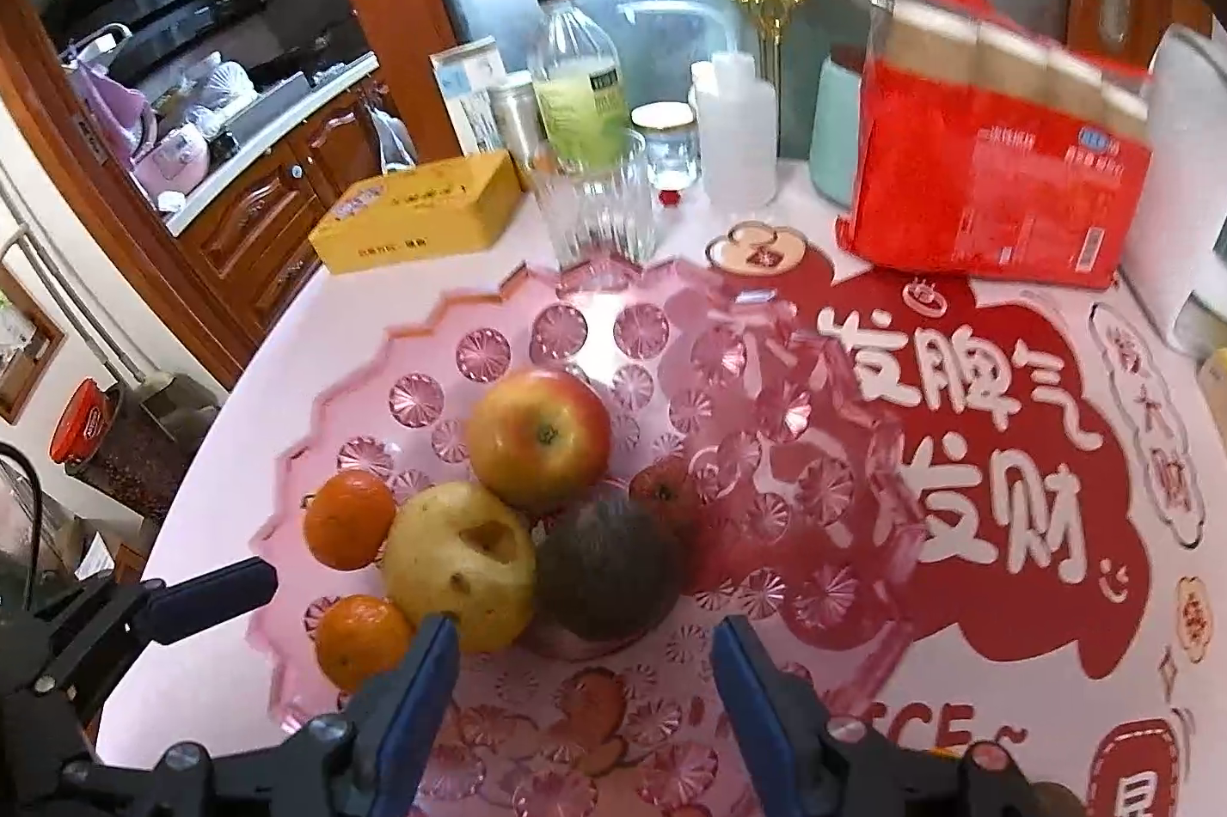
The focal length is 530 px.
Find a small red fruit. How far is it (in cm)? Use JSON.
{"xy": [655, 490], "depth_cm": 22.8}
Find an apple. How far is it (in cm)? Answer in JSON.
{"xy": [539, 439], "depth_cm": 22.0}
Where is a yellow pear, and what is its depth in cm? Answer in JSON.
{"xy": [462, 563], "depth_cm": 18.9}
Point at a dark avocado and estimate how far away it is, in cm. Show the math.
Position in the image: (608, 566)
Opposite edges: (610, 492), (610, 642)
Span in pixels = 642 - 492 = 150 px
Physical span ≈ 5.8 cm
Depth = focal length * physical span / span in pixels = 530 * 5.8 / 150 = 20.5 cm
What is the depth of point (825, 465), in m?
0.198
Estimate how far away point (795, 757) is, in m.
0.071
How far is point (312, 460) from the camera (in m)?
0.235
